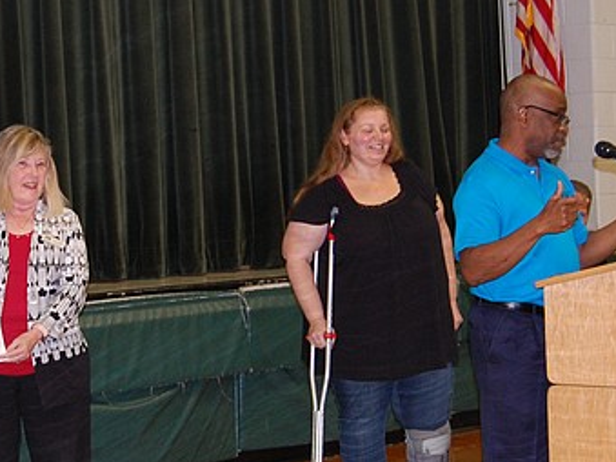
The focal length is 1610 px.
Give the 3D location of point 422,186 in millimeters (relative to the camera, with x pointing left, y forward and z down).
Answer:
(-397, 5671, -156)

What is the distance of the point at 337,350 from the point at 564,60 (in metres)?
4.07

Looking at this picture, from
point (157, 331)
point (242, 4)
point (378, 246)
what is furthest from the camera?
point (242, 4)

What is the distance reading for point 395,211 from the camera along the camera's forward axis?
5.52 metres

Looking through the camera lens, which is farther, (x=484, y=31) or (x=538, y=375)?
(x=484, y=31)

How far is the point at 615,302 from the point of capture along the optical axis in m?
4.20

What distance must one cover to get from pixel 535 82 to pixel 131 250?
3.24 meters

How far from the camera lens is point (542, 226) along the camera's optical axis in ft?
14.6

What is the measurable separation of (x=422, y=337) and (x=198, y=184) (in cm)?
242

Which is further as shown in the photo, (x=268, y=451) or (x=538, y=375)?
(x=268, y=451)

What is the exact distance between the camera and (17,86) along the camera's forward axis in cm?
696

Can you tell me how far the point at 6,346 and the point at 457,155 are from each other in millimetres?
4924

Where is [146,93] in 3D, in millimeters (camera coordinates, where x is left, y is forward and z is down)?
(761, 7540, -648)

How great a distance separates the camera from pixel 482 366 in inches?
184

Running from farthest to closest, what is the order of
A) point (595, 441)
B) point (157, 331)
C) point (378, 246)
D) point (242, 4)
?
point (242, 4)
point (157, 331)
point (378, 246)
point (595, 441)

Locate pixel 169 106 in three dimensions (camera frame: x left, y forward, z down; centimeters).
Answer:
(66, 771, -60)

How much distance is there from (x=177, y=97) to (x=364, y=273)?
2465 millimetres

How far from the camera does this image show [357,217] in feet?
18.0

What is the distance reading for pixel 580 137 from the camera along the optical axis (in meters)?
9.37

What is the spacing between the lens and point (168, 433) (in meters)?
6.95

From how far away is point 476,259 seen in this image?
4587mm

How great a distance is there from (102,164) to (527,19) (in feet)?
9.39

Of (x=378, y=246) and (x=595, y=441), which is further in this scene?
(x=378, y=246)
